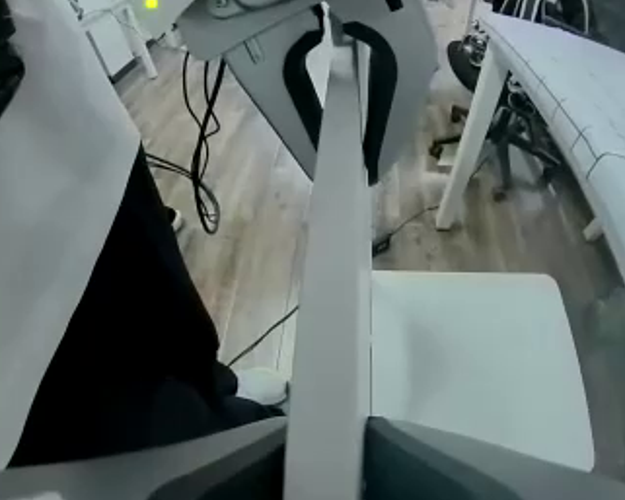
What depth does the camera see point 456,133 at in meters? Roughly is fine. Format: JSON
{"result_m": 1.5}
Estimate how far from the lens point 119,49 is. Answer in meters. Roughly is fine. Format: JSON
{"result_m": 2.5}
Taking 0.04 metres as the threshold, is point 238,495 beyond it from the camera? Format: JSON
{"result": true}
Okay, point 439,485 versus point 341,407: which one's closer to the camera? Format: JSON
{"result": "point 439,485"}
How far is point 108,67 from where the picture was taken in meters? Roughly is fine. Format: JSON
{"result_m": 2.5}
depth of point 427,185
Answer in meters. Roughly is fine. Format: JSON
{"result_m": 1.3}
